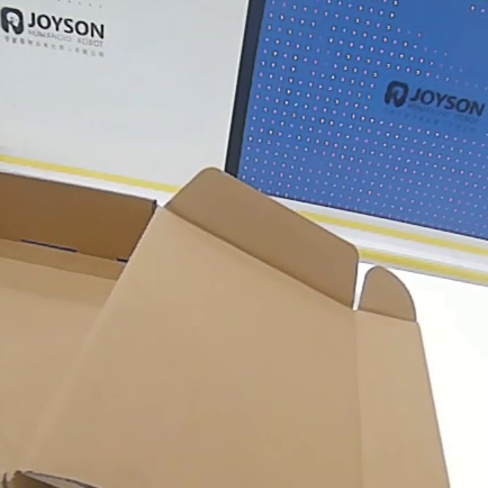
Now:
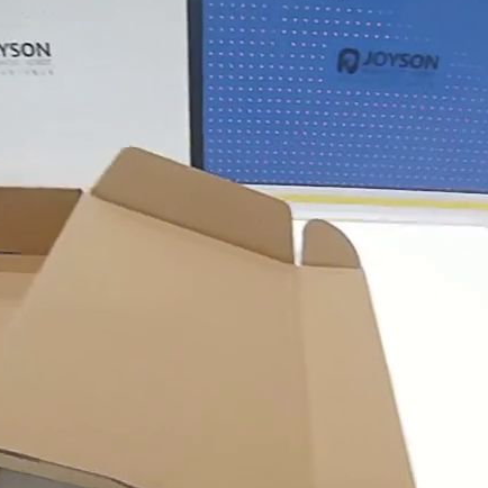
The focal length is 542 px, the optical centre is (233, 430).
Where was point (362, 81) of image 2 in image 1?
[406, 116]
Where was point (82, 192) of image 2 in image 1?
[157, 205]
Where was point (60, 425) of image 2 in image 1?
[131, 455]
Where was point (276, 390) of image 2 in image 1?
[332, 440]
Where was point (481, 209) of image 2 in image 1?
out of view
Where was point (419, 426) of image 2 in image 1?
out of view
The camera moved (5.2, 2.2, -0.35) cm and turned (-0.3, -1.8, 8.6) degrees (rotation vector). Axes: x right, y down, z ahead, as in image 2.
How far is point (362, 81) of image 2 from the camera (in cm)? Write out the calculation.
Match in image 1: (406, 116)
Lens distortion: too large to triangulate
Depth ≈ 211.2 cm
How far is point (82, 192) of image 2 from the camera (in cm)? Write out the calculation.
Match in image 1: (157, 205)
Lens distortion: small
With the camera's turn undone = (157, 205) rotated by (0.3, 1.8, -8.6) degrees = (141, 215)
Disparity in x = 141 − 82 = 59 px
Pixels from centre = 141 − 233 = -92 px
Depth = (focal length × move right − pixels from centre × move ahead) ÷ disparity = (542 × 5.2 − (-92) × (-0.35)) ÷ 59 = (2818.4 − 32.2) ÷ 59 = 2786.2 ÷ 59 = 47.2 cm
